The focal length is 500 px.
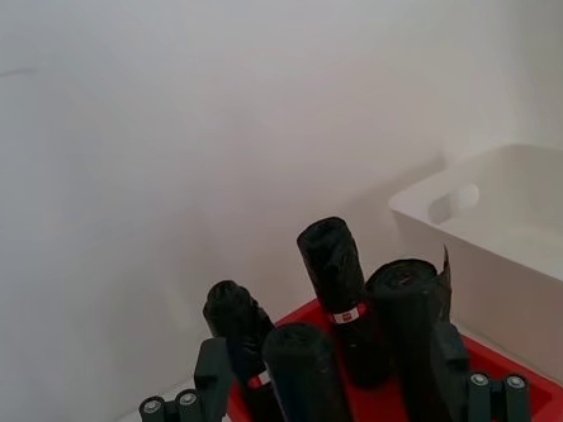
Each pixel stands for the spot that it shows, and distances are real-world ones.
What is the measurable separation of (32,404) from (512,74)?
0.691m

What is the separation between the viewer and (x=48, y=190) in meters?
0.451

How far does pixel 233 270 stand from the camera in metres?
0.550

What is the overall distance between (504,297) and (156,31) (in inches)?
15.26

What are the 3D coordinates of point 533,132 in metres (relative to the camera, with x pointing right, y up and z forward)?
(0.371, 0.116, 0.711)

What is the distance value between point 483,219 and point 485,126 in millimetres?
148

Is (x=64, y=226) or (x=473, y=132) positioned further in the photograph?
(x=473, y=132)

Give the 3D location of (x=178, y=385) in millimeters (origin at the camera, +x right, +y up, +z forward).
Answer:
(-110, -187, 552)

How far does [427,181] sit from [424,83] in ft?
0.430

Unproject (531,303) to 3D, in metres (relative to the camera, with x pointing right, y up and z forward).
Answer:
(0.194, -0.072, 0.380)

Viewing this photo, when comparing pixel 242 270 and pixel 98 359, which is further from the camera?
pixel 242 270

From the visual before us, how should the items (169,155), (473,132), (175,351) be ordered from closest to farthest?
(169,155) → (175,351) → (473,132)

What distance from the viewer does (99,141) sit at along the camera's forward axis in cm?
46.1

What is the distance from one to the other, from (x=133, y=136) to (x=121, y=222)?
83 mm

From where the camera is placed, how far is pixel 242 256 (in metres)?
0.551

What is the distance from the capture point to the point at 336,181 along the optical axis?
583 millimetres

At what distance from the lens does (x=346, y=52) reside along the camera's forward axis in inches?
21.67

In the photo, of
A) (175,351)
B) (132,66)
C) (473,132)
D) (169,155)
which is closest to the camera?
(132,66)

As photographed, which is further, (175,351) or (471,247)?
(175,351)

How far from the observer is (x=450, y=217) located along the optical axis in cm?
58.6

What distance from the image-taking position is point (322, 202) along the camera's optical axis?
22.88 inches

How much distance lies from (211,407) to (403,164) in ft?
1.664

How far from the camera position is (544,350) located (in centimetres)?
39.5
